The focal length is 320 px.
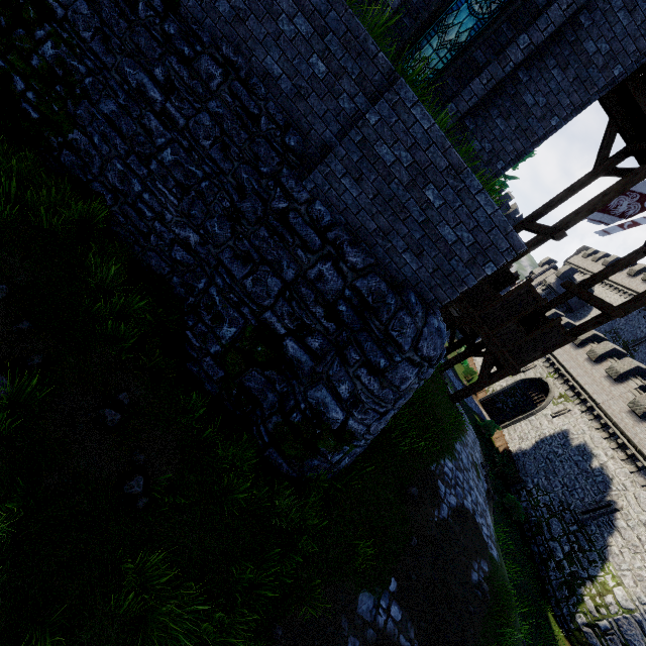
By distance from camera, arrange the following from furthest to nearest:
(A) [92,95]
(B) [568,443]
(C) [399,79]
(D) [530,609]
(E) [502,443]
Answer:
(E) [502,443] → (B) [568,443] → (D) [530,609] → (A) [92,95] → (C) [399,79]

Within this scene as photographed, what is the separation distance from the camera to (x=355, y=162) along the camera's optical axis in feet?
18.4

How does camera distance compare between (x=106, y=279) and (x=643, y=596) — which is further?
(x=643, y=596)

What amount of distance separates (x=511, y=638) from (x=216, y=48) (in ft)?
47.7

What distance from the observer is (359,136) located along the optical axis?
5.44 metres

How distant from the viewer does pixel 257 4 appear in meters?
5.16

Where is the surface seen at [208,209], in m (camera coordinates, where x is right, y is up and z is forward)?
(-2.20, 2.18, 6.21)

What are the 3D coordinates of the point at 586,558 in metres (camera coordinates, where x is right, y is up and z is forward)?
(14.86, -13.27, 18.19)

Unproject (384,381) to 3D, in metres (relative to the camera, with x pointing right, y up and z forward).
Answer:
(1.18, -1.12, 6.22)

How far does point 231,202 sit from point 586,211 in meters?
11.3

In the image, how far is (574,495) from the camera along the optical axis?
21.2 m

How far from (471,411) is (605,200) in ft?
76.5

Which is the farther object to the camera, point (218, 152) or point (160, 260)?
point (160, 260)

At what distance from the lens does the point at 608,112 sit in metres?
11.8

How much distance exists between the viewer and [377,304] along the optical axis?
6.17 metres

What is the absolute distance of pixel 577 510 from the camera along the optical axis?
797 inches

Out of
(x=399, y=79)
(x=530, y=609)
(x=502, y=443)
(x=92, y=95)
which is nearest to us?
(x=399, y=79)

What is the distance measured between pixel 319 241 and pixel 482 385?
10935 millimetres

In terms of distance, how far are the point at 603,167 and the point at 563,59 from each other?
6.48 m

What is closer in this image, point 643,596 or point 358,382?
point 358,382

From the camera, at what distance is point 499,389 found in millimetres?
33625

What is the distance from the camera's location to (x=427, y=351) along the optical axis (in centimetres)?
614

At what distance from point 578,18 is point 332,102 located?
7.16 meters
